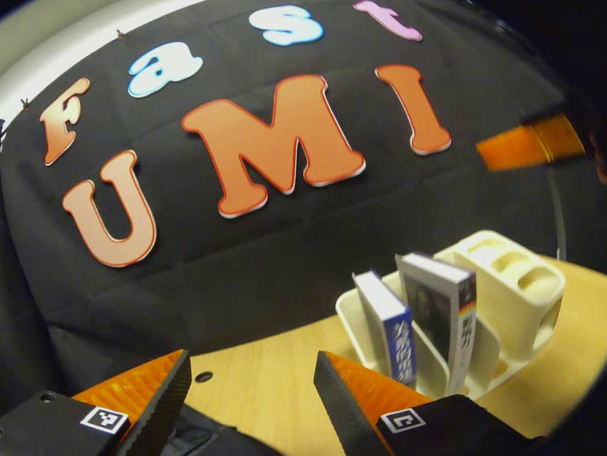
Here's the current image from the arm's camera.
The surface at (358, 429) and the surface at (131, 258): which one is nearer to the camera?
the surface at (358, 429)

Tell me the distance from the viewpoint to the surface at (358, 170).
63.5 cm

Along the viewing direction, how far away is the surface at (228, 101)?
56.5 cm

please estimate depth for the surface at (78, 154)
54.8 cm

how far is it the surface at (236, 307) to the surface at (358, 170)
53.4 cm

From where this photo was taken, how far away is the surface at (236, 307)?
67.1 cm

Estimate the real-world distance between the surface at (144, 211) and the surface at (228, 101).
39.9 cm

